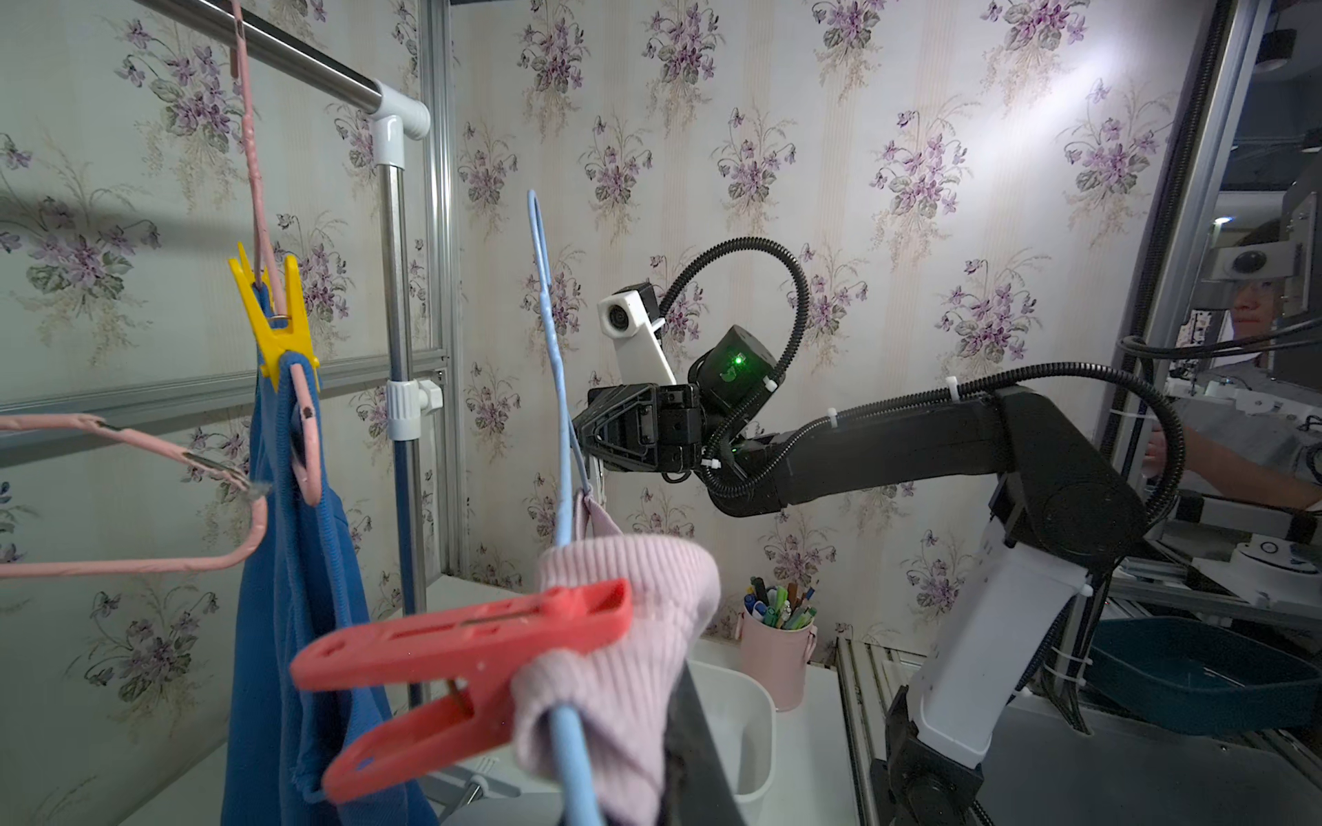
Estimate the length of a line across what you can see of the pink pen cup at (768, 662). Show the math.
Actual size ≈ 8.5 cm
Edge pixels: (740, 657), (805, 669)
Apparent size = √((805 − 740)² + (669 − 657)²) = 66 px
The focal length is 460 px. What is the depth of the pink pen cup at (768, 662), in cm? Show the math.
Distance from the camera = focal length × actual size ÷ apparent size = 460 × 8.5 ÷ 66 = 59.2 cm
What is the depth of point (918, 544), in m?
0.716
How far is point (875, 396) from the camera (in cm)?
69.9
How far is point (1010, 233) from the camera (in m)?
0.617
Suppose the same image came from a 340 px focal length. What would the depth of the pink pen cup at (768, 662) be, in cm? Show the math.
Distance from the camera = focal length × actual size ÷ apparent size = 340 × 8.5 ÷ 66 = 43.8 cm
